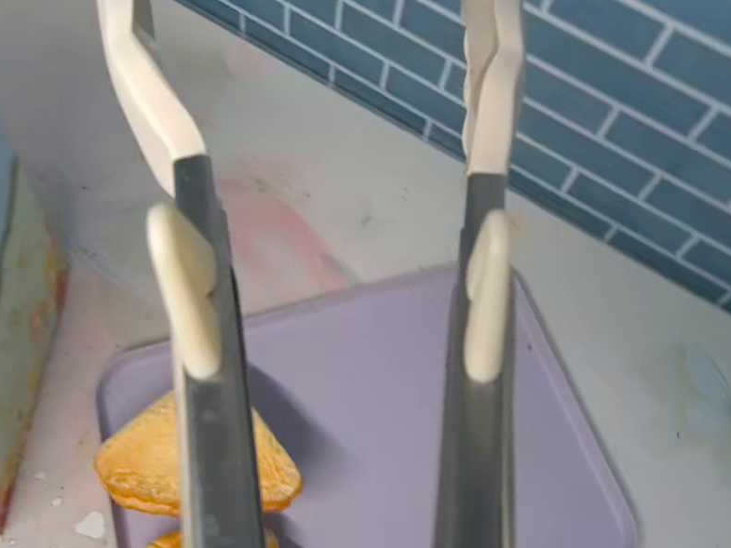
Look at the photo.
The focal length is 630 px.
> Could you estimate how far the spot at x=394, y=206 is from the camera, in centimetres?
The range from the camera to the spot at x=394, y=206 is 63.3 centimetres.
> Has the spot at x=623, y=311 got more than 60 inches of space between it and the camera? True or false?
False
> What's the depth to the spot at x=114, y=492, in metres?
Seen from the camera, the spot at x=114, y=492 lies at a depth of 0.439 metres.
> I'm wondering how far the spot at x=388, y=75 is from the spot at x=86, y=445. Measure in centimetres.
A straight line from the spot at x=86, y=445 to the spot at x=388, y=75 would be 43.7 centimetres long.
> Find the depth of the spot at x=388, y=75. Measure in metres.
The distance between the lens and the spot at x=388, y=75 is 0.658 metres.
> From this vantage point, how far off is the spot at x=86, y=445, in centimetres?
From the viewpoint of this photo, the spot at x=86, y=445 is 48.2 centimetres away.
